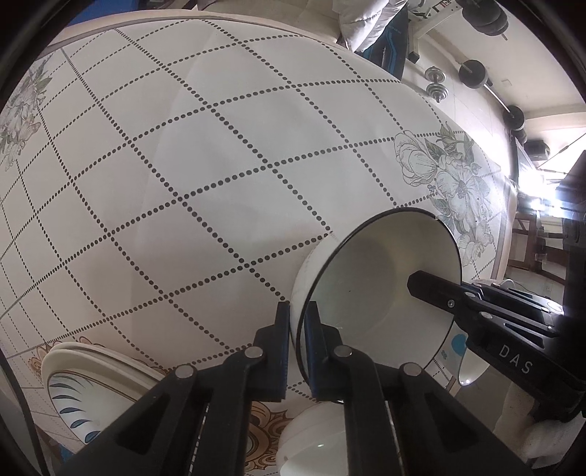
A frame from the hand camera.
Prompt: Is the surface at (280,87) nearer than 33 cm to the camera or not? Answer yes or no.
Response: yes

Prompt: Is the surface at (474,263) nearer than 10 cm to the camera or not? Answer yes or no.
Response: no

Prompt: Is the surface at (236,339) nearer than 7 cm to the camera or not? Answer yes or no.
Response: no

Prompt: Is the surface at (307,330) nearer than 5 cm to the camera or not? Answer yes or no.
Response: no

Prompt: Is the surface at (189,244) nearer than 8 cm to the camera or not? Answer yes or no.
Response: no

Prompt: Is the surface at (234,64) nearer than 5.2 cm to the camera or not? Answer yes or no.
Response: no

